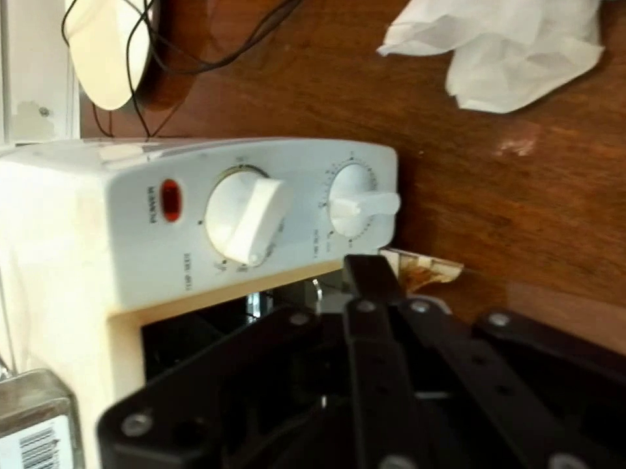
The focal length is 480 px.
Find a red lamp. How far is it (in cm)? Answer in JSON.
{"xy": [171, 201], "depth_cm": 18.4}
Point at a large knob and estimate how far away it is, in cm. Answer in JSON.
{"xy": [246, 215], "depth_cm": 19.6}
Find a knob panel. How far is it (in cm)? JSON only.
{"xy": [305, 241], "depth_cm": 23.8}
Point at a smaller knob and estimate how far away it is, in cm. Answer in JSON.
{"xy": [354, 202], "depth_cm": 23.6}
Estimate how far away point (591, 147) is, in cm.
22.8
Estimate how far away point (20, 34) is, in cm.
133.6
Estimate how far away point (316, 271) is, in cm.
26.0
